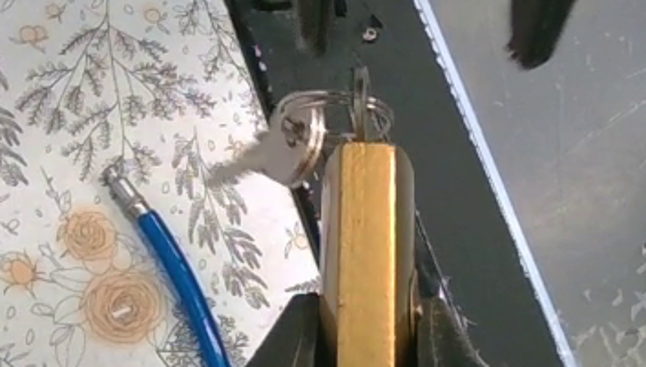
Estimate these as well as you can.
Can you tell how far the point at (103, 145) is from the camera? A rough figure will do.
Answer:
44 centimeters
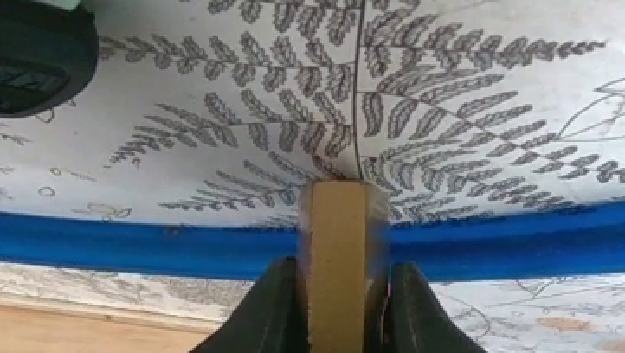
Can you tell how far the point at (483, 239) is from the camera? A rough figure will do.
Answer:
15 centimeters
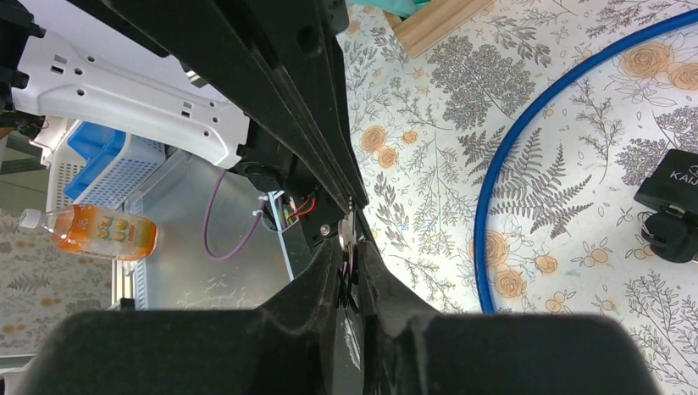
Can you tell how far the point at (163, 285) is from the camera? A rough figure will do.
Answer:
67 centimeters
